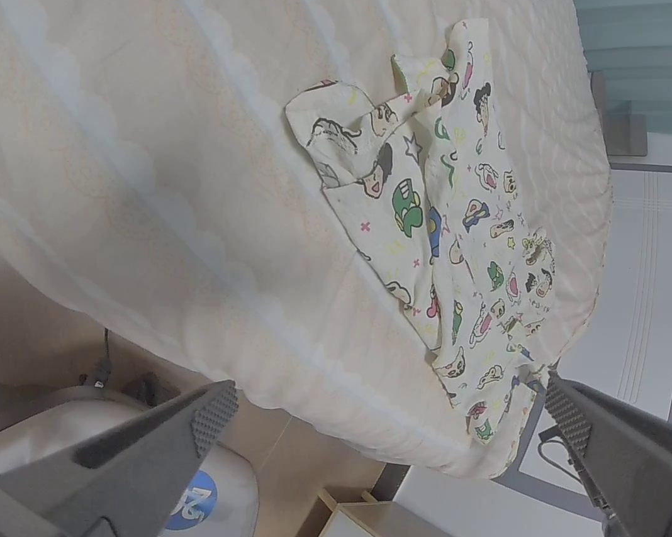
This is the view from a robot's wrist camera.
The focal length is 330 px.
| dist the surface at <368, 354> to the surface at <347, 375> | 0.025 metres |
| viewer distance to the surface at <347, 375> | 0.274 metres |
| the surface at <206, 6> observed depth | 0.138 metres |
